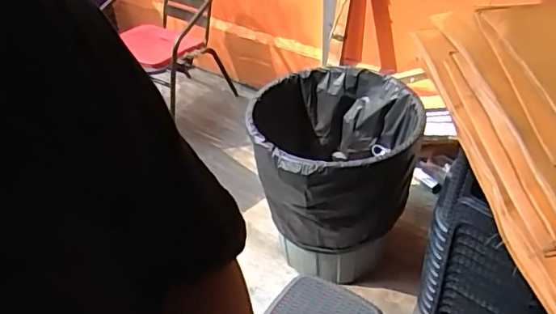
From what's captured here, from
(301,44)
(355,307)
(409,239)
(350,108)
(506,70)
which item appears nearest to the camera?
(506,70)

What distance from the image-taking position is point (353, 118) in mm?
1800

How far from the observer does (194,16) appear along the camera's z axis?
6.883 ft

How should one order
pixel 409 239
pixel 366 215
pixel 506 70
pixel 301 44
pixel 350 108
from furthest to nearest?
pixel 301 44
pixel 409 239
pixel 350 108
pixel 366 215
pixel 506 70

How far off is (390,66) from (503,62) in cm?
114.8

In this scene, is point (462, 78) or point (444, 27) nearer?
point (462, 78)

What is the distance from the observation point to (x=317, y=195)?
1.428 metres

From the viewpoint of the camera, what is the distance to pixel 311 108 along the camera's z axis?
5.768 feet

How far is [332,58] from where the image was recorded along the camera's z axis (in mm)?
2112

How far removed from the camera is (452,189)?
130.4 centimetres

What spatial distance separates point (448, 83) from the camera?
3.607 feet

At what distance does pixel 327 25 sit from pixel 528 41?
96.1 centimetres

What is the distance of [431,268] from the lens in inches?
58.32

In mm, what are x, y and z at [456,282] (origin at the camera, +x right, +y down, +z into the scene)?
(487, 344, 1414)

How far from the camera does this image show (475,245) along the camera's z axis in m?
1.297

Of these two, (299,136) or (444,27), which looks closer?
(444,27)

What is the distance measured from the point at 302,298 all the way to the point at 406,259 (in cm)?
75.5

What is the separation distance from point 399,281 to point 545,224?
42.50 inches

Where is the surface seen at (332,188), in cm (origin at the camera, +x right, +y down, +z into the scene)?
(15.0, 8.6, 142.3)

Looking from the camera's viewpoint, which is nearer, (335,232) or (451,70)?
(451,70)

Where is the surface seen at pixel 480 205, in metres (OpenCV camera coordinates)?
(0.479, 0.116, 1.224)

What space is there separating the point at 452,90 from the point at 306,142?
0.779m

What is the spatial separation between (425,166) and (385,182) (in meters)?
0.752
